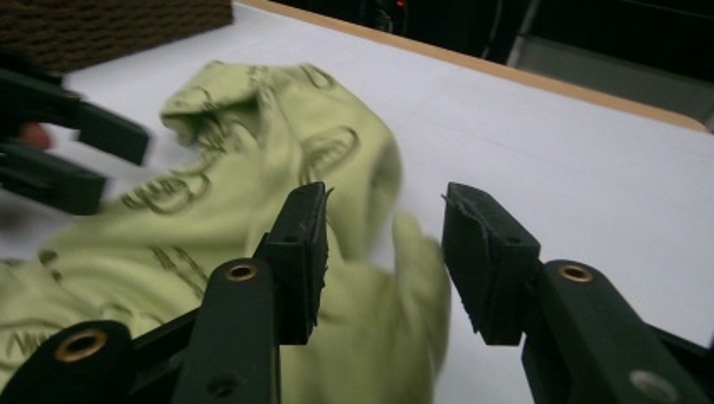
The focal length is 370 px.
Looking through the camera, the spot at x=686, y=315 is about 20.8cm away.
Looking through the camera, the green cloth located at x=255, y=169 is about 21.4cm away.
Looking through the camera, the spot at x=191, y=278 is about 19.2cm away.
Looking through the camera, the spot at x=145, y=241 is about 19.5cm away.
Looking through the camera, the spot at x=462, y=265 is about 9.1cm away.
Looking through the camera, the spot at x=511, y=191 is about 28.2cm away.
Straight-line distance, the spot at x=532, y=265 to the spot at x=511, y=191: 22.6cm.
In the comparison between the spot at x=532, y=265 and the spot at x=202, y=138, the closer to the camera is the spot at x=532, y=265.
